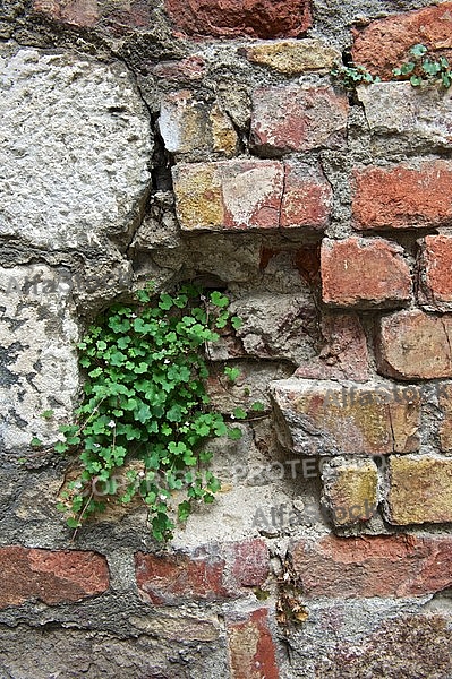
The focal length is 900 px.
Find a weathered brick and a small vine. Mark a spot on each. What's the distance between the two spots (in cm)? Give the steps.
Weathered brick: pixel (250, 196), depth ≈ 142.4 cm
Small vine: pixel (148, 407), depth ≈ 146.1 cm
Offset across the image ≈ 37.6 cm
Depth offset = 146.1 − 142.4 = 3.7 cm
Straight-line distance = √(offset across the image² + depth offset²) = √(37.6² + 3.7²) = 37.8 cm
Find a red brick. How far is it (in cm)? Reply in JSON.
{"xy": [346, 418], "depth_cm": 144.4}
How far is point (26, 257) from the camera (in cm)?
144.1
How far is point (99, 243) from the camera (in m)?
1.444
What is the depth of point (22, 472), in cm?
145.5
